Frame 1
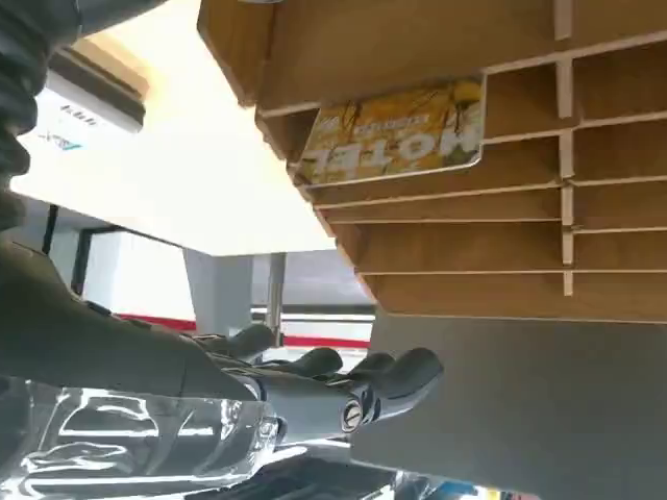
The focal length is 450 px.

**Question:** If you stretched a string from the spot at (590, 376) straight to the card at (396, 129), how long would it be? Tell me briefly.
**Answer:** About 9.9 inches.

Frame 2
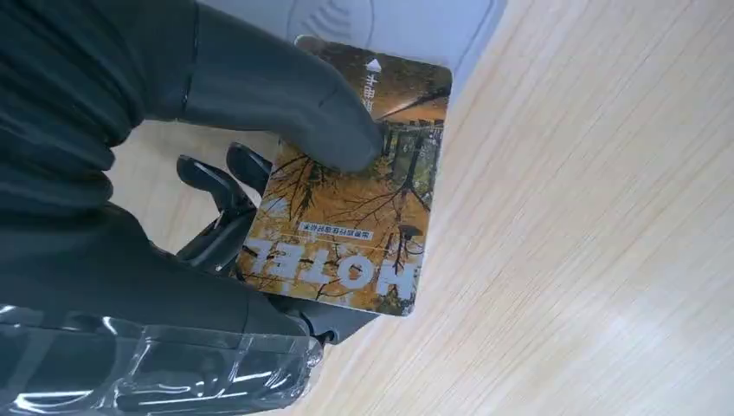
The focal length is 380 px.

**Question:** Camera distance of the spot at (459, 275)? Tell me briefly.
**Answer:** 7.7 inches, roughly.

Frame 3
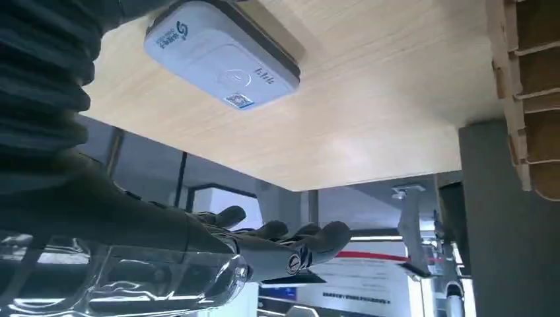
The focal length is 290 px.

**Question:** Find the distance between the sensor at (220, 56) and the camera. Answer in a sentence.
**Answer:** The camera is 9.3 inches from the sensor at (220, 56).

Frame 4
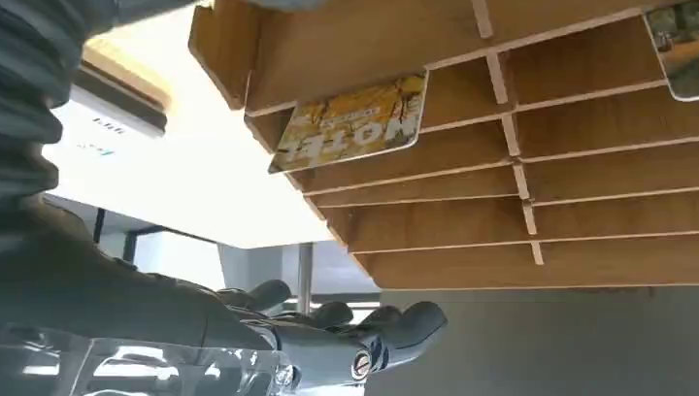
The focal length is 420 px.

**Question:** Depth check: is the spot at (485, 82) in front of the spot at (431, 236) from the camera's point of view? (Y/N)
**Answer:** Y

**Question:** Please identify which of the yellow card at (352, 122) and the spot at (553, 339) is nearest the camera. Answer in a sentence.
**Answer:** That would be the yellow card at (352, 122).

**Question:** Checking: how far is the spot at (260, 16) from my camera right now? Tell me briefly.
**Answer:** Estimated at 7.5 inches.

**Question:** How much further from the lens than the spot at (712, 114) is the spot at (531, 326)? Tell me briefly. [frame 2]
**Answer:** Something like 2.0 inches.

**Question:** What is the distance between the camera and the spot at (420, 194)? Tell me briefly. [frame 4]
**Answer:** Looks like 7.8 inches.

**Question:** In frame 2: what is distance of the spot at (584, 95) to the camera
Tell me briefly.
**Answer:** Somewhere near 6.3 inches.

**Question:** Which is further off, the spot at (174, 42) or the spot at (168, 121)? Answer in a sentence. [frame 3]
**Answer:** The spot at (168, 121) lies farther out.

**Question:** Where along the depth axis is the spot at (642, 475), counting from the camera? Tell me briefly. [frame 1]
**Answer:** 10.1 inches.

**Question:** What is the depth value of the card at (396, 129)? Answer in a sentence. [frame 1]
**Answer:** The depth is 5.1 inches.

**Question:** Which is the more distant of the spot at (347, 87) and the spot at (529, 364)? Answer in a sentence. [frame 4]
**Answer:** The spot at (529, 364) is further away.

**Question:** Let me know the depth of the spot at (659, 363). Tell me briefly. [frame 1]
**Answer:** Around 11.0 inches.

